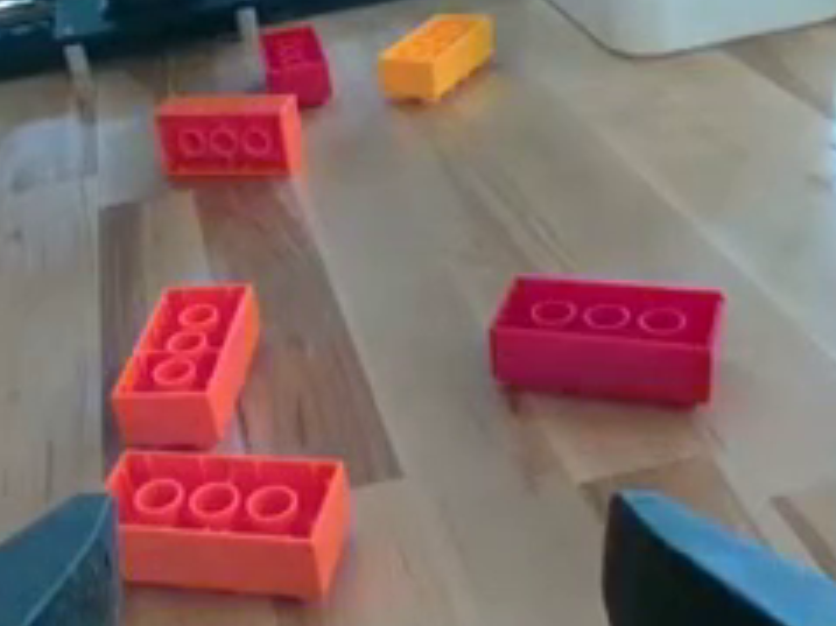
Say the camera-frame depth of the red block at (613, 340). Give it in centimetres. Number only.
33.0

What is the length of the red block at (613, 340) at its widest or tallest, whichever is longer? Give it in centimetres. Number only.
6.3

